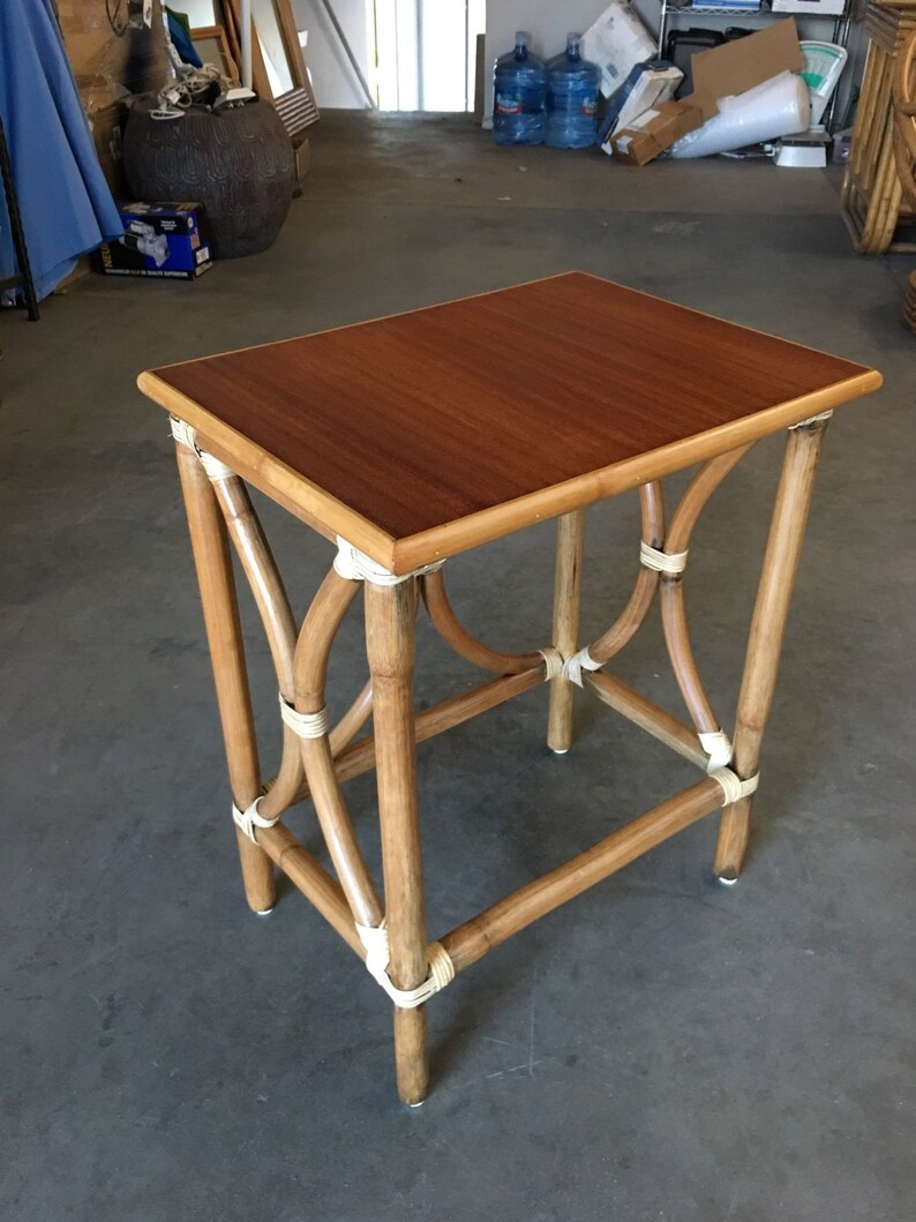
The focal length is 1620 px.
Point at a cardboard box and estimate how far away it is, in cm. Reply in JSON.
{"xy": [158, 244], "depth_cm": 459.6}
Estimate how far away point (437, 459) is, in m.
1.977
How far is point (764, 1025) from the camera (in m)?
2.302
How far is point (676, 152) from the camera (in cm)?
612.8
